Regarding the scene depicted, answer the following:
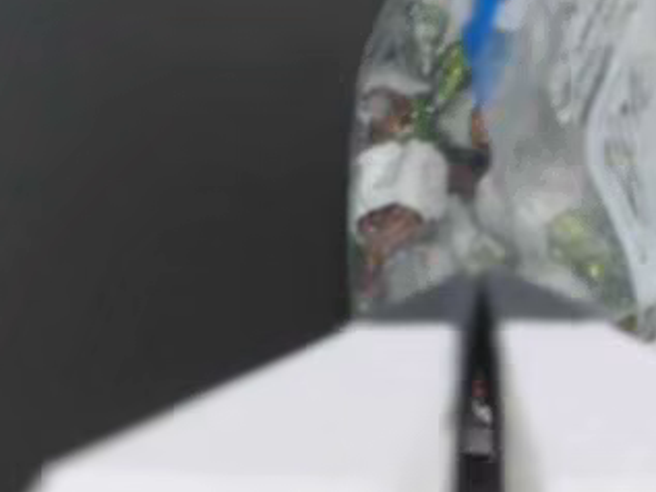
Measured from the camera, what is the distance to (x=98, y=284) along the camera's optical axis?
11.76 inches

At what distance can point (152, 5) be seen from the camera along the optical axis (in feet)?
1.108

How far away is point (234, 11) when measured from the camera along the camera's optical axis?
336mm

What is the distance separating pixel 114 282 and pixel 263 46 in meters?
0.072

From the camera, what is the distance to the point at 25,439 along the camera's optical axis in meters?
0.281

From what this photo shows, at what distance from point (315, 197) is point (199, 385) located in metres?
0.053

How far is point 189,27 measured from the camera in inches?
13.14

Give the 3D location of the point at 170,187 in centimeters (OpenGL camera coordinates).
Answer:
(-3.6, 1.4, -31.1)

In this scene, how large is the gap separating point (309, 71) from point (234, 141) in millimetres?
27

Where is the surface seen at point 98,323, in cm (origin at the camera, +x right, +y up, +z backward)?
(-4.9, -1.7, -29.4)

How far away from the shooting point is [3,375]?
28.8cm

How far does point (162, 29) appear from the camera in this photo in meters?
0.334

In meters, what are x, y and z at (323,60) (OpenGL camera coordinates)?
(-0.001, 0.046, -0.328)

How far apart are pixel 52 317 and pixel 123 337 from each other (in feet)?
0.053

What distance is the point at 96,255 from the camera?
30.2 centimetres

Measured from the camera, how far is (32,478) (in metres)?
0.277
